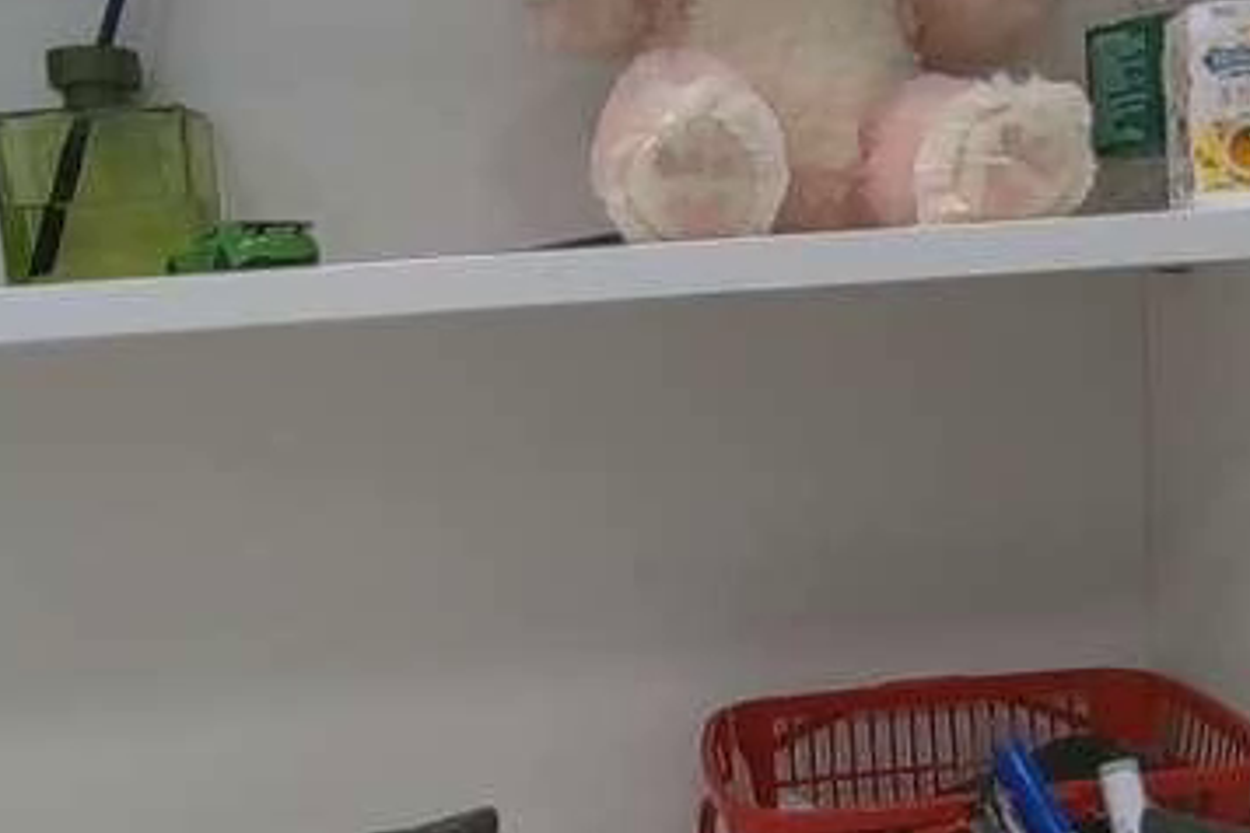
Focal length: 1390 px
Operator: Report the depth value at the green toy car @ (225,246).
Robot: Approximately 52.9 centimeters.
